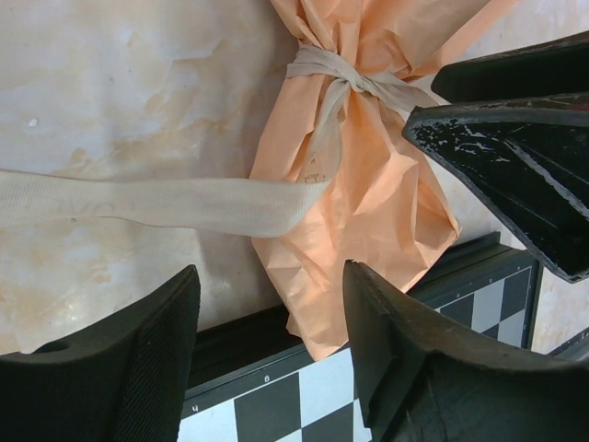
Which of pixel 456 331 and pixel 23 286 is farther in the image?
pixel 23 286

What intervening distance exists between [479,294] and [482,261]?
0.025 m

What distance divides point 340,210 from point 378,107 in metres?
0.050

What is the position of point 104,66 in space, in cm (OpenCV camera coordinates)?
(-7.6, -6.2, 15.5)

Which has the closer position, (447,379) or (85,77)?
(447,379)

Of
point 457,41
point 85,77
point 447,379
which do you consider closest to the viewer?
point 447,379

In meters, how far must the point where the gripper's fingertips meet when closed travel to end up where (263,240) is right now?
0.023

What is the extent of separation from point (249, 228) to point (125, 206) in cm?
5.7

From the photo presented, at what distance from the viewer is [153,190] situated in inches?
6.88

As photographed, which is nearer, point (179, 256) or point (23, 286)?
point (23, 286)

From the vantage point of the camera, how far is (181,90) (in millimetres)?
173

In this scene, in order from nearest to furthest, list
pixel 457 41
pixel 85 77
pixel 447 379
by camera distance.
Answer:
pixel 447 379
pixel 85 77
pixel 457 41

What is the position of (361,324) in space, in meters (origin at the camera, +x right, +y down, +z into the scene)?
(0.020, 0.032, 0.123)

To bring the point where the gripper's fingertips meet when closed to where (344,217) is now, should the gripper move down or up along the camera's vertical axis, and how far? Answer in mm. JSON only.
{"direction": "up", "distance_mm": 21}

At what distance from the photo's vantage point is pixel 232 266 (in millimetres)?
207

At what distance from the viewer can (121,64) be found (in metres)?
0.158

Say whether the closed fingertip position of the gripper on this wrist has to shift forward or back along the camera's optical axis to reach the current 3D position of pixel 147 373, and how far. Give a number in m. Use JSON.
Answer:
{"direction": "back", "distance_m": 0.063}

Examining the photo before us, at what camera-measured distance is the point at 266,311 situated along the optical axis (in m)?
0.221

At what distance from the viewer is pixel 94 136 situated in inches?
6.22

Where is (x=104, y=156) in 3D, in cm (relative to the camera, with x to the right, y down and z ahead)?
(-7.9, -2.7, 16.2)

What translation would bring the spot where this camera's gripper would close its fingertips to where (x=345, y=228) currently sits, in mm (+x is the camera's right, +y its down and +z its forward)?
(32, -15, 47)

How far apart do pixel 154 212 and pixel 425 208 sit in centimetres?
12.8

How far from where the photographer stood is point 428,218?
194 millimetres

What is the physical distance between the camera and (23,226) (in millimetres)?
150

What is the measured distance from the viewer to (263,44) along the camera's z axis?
0.190 meters

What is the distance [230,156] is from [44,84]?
3.23 inches

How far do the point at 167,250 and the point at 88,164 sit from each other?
2.04 inches
